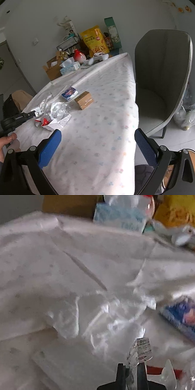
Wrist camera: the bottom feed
- Report the depth value at the tissue box at (120, 213). I need it in centimetres. Roughly is fine. Tell me briefly.
- The camera is 48 cm from the tissue box at (120, 213).
- Say the depth of the crinkled silvery wrapper at (141, 353). I need it in centimetres. Roughly is fine. Tell me briefly.
- Looks like 13 cm.
- Answer this for the image: the blue tissue packet at (188, 318) closer to the camera than the white plastic bag at (98, 317)? Return a boolean.
- false
- What's the camera's distance to the surface at (144, 301)? I need it in centimetres. Roughly is fine. Tell me briefly.
- Close to 19 cm.
- Measured from the camera, is the surface at (81, 226) farther than the surface at (165, 346)? Return a boolean.
- true
- What depth does the camera see the surface at (142, 224) at? I need it in centimetres. Roughly is fine. Tell me briefly.
- Looks like 48 cm.
- Which one is deeper in the image, the surface at (30, 252) or the surface at (121, 328)? Tell me briefly.
- The surface at (30, 252) lies farther out.
- Report the point-to-point distance between the crinkled silvery wrapper at (141, 353) and the blue tissue packet at (188, 318). I need it in centimetres. Roughly is fine. Tell me briefly.
- About 14 cm, straight-line.
